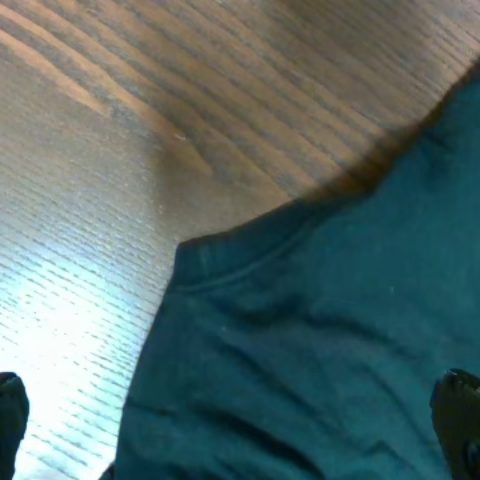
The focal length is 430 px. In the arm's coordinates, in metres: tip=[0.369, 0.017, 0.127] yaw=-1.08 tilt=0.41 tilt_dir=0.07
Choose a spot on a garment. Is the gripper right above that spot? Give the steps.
Garment: pixel (475, 271)
Going straight down, the gripper lands at: (184, 282)
Error right in the image ≈ 0.171 m
Error up in the image ≈ 0.003 m
Image right, in the arm's axes = (cos(yaw), sin(yaw)) = (cos(-1.08), sin(-1.08)) = (0.471, -0.882)
Image up, in the arm's axes = (-sin(yaw), cos(yaw)) = (0.882, 0.471)
Move = error right × image right + error up × image up = 0.171 × (0.471, -0.882) + 0.003 × (0.882, 0.471) = (0.083, -0.149) m
Target = tip + move = (0.369, 0.017) + (0.083, -0.149) = (0.452, -0.132) m
Distance to move = √(0.083² + (-0.149)²) = 0.171 m
Lined up (within 0.02 m)? 0.171 ≥ 0.02, so no
